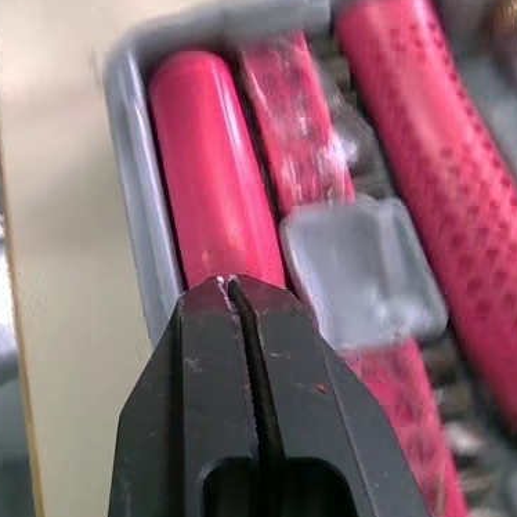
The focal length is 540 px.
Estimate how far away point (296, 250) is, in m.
0.117
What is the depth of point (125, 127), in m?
0.132
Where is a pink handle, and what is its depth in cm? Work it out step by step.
Position in the image: (214, 167)
Endpoints: (165, 182), (259, 164)
Apparent size = √((259 - 165)² + (182 - 164)²) = 96 px
Physical size ≈ 2.2 cm
Depth = focal length × physical size / apparent size = 540 × 2.2 / 96 = 12.4 cm
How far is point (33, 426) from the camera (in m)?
0.135
